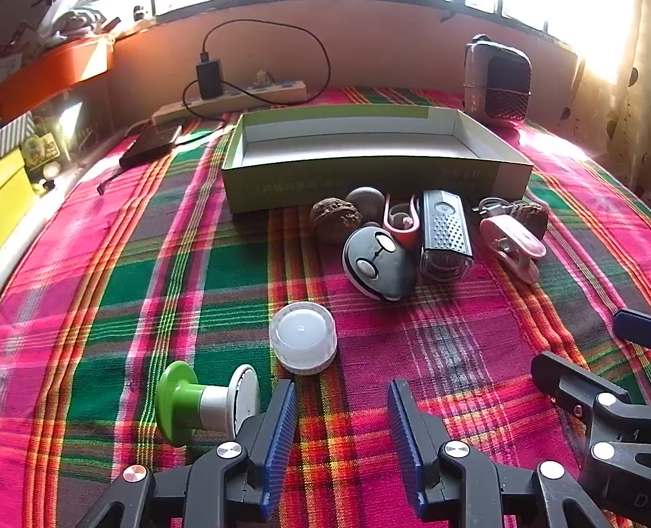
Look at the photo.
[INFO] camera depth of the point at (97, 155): 42 centimeters.
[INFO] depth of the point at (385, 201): 20 centimeters.
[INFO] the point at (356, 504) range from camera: 9 centimeters.
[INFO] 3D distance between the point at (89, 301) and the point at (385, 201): 20 centimeters.
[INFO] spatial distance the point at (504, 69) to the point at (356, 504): 50 centimeters.
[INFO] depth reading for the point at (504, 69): 34 centimeters.
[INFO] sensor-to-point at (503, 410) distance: 11 centimeters.
